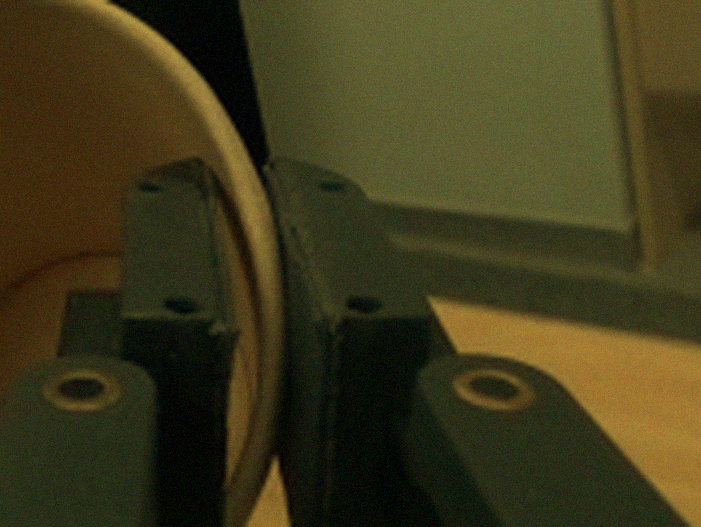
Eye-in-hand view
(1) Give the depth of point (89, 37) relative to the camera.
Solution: approximately 0.4 feet
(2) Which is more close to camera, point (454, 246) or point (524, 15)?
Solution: point (524, 15)
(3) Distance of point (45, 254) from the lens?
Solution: approximately 0.6 feet
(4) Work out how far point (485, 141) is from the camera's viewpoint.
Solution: approximately 5.9 feet
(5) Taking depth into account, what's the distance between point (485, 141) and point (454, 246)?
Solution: approximately 0.8 feet
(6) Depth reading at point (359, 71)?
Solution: approximately 6.1 feet
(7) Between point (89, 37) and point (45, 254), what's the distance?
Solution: approximately 0.2 feet
